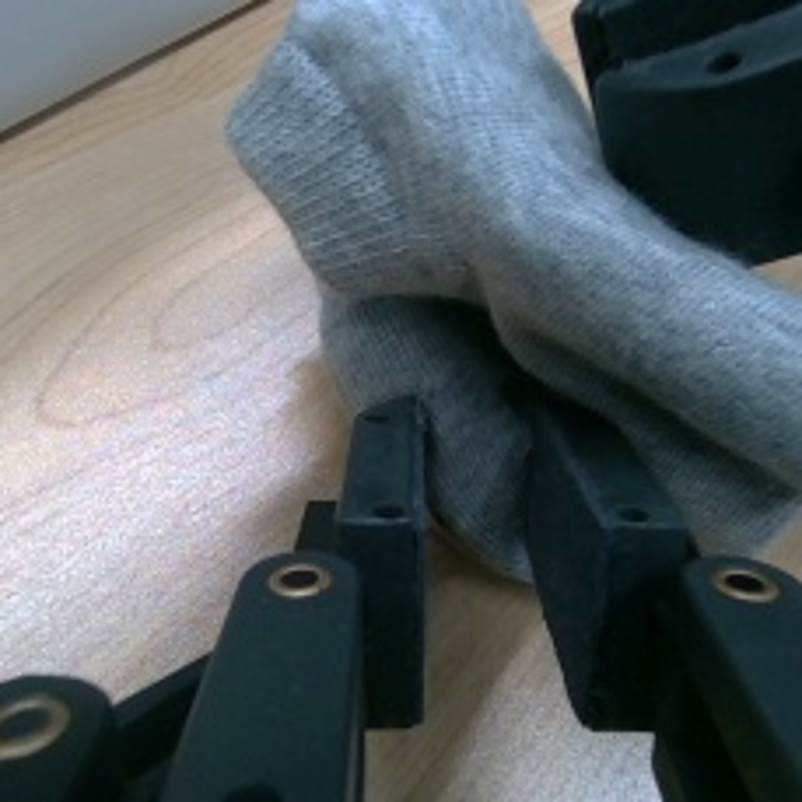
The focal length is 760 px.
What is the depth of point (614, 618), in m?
0.069
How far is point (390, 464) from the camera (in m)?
0.079
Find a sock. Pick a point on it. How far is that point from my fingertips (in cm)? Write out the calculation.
Where the fingertips would meet: at (472, 464), depth ~ 11.2 cm
Sock: at (572, 299), depth ~ 7.0 cm
Ahead = object depth - fingertip depth = 7.0 - 11.2 = -4.2 cm
Right of the fingertips ~ 0.5 cm
Down from the fingertips ~ -1.8 cm
Straight-line distance = sqrt(ahead**2 + right**2 + down**2) = sqrt((-4.2)**2 + 0.5**2 + (-1.8)**2) = 4.6 cm
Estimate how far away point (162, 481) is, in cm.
11.2
